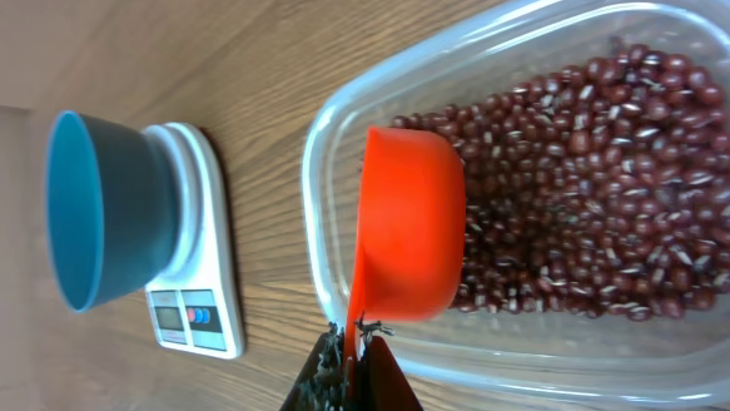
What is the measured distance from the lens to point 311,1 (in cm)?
28.7

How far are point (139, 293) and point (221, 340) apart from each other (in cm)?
22.8

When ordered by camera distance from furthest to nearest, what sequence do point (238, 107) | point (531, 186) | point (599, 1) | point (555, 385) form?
point (238, 107)
point (555, 385)
point (531, 186)
point (599, 1)

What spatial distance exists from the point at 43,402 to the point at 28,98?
0.668 metres

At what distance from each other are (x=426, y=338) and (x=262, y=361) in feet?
0.554

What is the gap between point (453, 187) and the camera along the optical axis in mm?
113

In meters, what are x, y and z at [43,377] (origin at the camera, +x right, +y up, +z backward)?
(-0.713, -0.381, -0.888)

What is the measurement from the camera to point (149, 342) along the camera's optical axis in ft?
1.610

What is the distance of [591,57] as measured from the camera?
132mm

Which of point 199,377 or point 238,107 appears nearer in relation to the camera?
point 238,107

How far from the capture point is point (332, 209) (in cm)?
18.4

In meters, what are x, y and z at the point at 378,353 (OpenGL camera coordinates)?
(0.003, -0.029, -0.080)

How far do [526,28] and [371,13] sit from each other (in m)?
0.155

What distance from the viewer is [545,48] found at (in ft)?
0.419

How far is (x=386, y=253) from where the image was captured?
0.351 feet

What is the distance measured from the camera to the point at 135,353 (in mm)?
523

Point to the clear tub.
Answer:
[322,171]

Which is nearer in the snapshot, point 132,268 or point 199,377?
point 132,268
